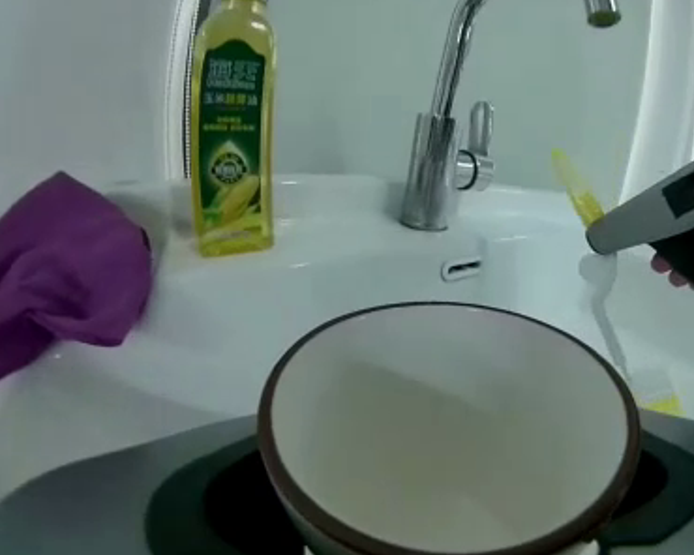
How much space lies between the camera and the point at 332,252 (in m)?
0.20

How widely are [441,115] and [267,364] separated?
241 millimetres

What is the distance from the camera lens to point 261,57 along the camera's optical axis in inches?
5.56

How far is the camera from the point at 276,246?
19.9 centimetres

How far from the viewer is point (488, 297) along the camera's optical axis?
0.859 ft

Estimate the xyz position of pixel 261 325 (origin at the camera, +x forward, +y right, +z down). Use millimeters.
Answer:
(181, -54, 29)

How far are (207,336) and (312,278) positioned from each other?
0.238ft

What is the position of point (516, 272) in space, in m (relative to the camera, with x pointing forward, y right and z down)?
(0.274, 0.186, -0.005)

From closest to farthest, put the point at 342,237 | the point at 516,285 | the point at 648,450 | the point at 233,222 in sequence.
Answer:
the point at 648,450
the point at 233,222
the point at 342,237
the point at 516,285

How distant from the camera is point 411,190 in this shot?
0.823 ft

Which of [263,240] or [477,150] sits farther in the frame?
[477,150]

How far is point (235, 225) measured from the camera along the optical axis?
0.583ft

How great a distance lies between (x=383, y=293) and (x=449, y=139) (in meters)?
0.15

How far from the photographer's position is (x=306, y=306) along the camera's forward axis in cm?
19.0

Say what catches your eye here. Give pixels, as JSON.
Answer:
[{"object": "cream cup", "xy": [451, 434]}]

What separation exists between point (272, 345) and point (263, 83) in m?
0.16

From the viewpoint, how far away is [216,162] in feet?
0.52

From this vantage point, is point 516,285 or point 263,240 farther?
point 516,285
